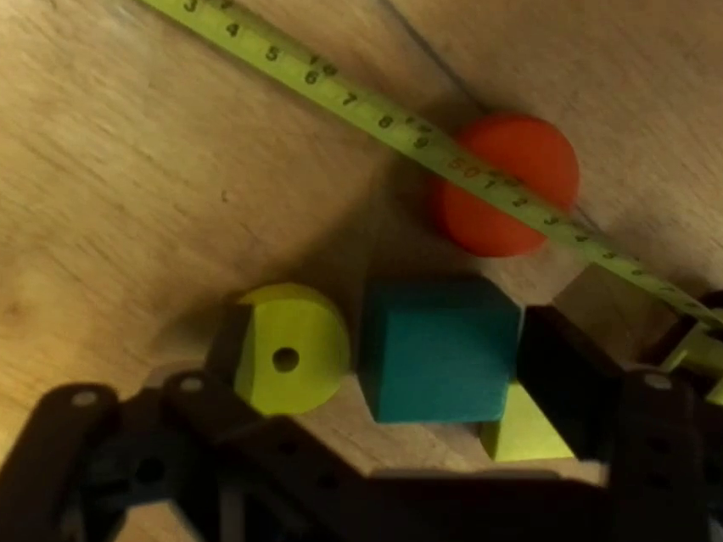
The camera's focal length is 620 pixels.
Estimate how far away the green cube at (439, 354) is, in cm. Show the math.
True size ≈ 3.7 cm
Endpoints: (438, 279), (440, 423)
Apparent size = sqrt((440 - 438)^2 + (423 - 279)^2) = 144 px
Depth = focal length * true size / apparent size = 620 * 3.7 / 144 = 15.9 cm
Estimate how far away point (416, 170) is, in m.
0.16
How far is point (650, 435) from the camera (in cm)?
9.6
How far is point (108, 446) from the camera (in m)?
0.11
